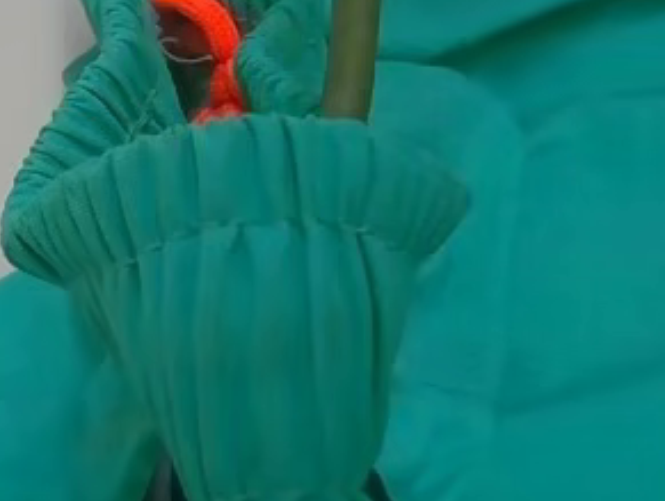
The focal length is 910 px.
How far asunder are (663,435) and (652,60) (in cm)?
7.7

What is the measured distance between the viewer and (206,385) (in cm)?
6.1

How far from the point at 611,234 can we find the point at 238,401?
0.13m

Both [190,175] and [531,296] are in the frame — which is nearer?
[190,175]

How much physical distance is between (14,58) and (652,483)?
19.7 centimetres

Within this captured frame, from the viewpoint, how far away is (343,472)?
0.06 meters

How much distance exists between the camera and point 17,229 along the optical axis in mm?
75

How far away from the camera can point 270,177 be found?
0.06 metres

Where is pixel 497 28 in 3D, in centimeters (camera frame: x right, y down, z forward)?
(3.1, -4.3, 19.1)

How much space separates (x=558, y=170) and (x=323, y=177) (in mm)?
127

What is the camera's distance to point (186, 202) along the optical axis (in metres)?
0.06

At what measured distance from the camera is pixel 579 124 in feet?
0.61

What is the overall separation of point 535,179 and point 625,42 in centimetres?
3.6

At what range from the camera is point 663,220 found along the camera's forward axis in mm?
179

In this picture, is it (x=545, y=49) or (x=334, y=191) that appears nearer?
(x=334, y=191)

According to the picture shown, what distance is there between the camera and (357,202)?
0.210 ft

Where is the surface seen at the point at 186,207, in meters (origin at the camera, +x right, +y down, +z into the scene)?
(-0.010, -0.003, 0.064)

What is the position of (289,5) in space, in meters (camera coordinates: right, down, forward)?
(-0.006, -0.029, 0.113)

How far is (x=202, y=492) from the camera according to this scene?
6.1cm
